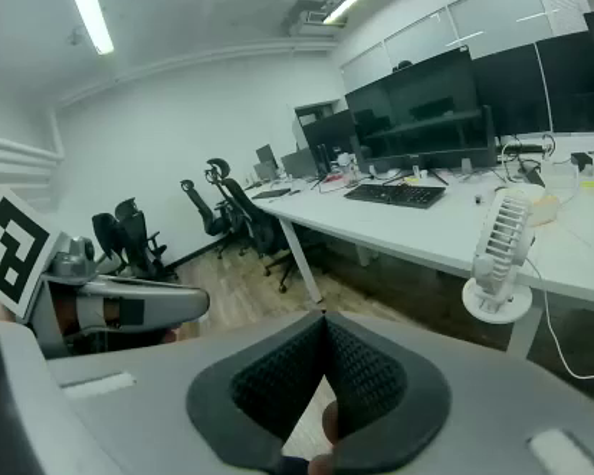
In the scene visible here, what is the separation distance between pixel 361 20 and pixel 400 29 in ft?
2.918

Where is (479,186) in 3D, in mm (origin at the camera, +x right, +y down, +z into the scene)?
(588, -148, 546)

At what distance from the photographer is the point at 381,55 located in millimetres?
2687

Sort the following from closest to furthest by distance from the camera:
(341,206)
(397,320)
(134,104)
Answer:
(341,206)
(397,320)
(134,104)

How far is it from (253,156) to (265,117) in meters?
0.718

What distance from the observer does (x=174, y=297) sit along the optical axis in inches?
6.51

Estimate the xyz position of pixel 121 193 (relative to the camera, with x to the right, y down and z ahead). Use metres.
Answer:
(-2.528, -0.533, 2.692)

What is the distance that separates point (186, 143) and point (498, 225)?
11.873 ft

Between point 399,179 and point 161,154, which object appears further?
point 161,154

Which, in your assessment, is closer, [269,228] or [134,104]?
[269,228]

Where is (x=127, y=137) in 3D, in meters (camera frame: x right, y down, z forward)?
(-2.485, -1.318, 2.552)

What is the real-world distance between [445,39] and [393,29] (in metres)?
0.927

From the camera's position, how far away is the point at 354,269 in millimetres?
1736

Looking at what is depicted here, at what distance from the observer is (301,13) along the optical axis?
2.470m

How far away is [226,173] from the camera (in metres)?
1.544

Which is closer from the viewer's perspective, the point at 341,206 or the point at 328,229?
the point at 328,229

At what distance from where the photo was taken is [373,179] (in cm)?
109.7

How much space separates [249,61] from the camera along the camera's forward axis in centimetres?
300.0

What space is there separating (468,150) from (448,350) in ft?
2.729

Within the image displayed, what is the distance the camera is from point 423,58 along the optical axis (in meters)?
2.163

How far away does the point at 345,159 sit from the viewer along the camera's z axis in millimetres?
1039

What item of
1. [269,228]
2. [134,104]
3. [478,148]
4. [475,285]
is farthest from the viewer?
[134,104]

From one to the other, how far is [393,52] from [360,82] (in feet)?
3.086
